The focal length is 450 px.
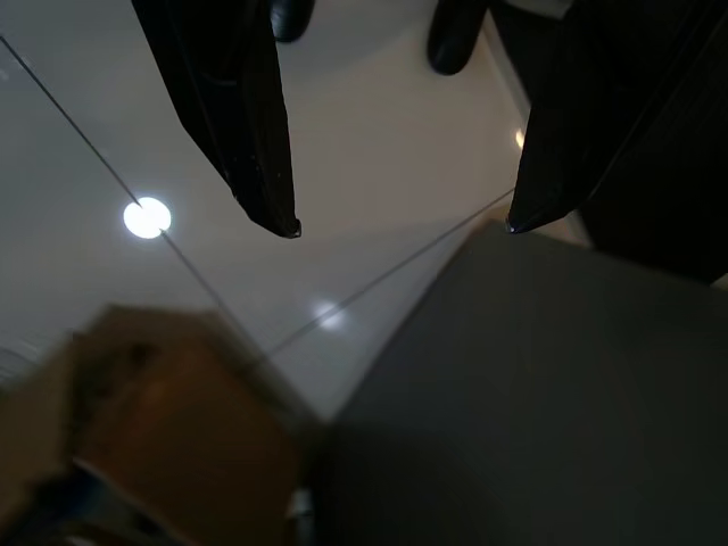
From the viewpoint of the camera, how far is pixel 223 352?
2.588 feet

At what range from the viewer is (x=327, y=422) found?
2.925 feet

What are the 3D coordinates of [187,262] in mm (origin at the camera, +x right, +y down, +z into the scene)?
(-284, -34, 712)

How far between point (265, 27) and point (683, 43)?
6.3 cm

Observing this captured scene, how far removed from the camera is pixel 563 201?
0.296ft

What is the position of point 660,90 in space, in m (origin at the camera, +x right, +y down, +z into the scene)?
(0.044, -0.029, 0.066)

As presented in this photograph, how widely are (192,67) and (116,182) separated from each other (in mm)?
656

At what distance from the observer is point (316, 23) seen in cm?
58.2

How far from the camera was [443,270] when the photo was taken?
820 mm

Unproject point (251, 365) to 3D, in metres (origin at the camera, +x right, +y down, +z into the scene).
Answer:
(-0.206, 0.148, 0.811)

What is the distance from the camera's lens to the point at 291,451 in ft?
2.945

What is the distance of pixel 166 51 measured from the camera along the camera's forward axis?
2.50 inches

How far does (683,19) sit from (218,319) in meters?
0.766

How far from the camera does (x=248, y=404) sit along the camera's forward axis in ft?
2.684

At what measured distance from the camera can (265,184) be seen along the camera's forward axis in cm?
8.4
